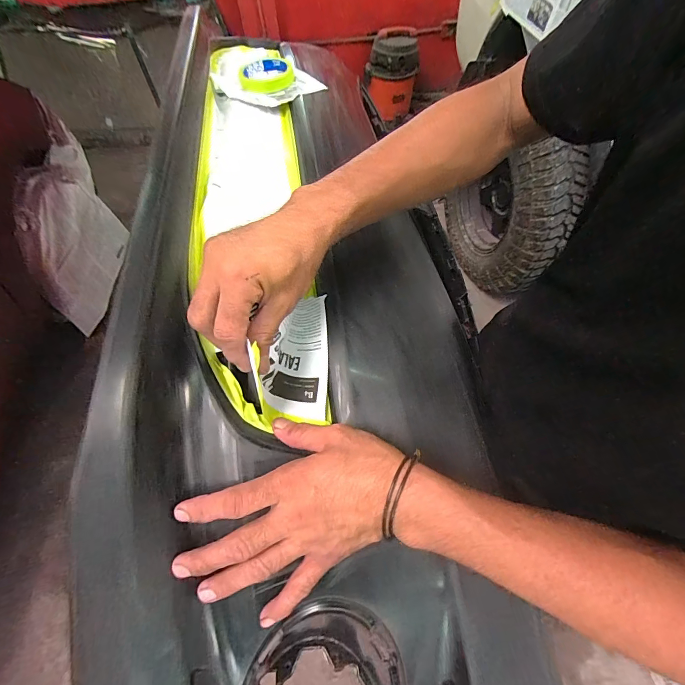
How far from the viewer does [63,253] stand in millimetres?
1274

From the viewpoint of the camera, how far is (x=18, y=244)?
1.085m

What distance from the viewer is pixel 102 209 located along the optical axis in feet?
4.815

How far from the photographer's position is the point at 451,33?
1.813m

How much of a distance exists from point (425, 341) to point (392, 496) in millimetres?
205

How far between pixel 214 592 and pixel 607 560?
0.915 feet

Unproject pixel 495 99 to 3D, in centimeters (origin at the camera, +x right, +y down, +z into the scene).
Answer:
(13.9, -22.0, 31.5)

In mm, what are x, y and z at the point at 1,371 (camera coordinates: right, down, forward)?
(-1068, 88, 1179)

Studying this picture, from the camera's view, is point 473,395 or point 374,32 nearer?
point 473,395

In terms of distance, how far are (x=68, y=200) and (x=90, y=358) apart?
0.573 meters

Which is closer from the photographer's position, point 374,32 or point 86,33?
point 86,33

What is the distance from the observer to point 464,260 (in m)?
1.641

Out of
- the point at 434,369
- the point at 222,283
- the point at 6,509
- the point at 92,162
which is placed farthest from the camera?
the point at 92,162

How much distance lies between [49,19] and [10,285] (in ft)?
4.225

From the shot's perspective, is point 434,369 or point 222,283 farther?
point 434,369

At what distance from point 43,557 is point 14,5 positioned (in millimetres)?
2057

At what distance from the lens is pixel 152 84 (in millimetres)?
1883

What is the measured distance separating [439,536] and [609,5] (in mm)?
392

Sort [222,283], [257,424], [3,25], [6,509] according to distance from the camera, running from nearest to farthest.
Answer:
[222,283] < [257,424] < [6,509] < [3,25]

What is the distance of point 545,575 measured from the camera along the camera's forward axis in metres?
0.234

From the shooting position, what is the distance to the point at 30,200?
116.4 centimetres

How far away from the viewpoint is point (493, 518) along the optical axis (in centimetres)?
25.2

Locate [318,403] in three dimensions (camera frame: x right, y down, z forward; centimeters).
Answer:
(-2.3, 6.0, 36.4)
